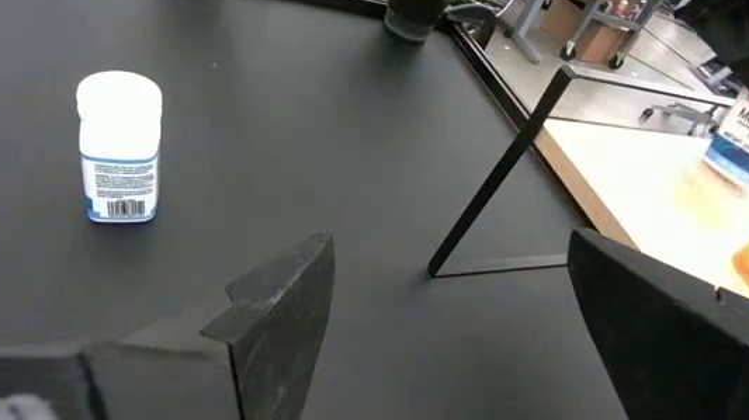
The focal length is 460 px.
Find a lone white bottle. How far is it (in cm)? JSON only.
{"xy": [118, 146], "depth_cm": 24.3}
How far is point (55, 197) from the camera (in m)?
0.278
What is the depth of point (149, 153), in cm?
25.6
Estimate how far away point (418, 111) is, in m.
0.504
